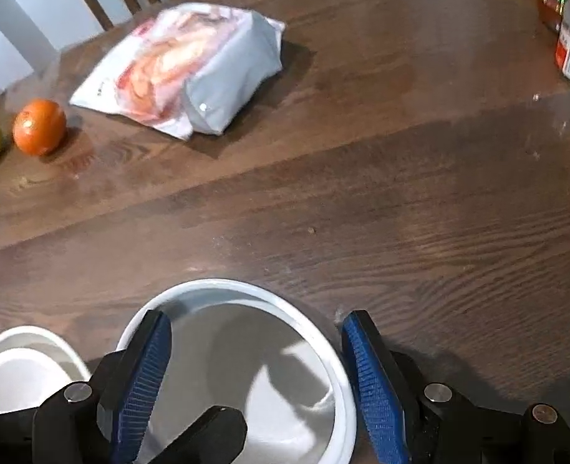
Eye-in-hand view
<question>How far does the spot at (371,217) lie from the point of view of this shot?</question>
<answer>Approximately 21.6 cm.</answer>
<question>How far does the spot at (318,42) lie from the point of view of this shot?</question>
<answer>Approximately 29.8 cm.</answer>
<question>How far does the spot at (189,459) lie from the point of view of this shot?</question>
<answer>Approximately 8.0 cm.</answer>
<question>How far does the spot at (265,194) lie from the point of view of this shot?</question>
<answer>Approximately 24.1 cm.</answer>
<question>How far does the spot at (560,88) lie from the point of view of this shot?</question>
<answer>Approximately 21.8 cm.</answer>
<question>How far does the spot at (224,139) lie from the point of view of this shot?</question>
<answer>Approximately 27.3 cm.</answer>
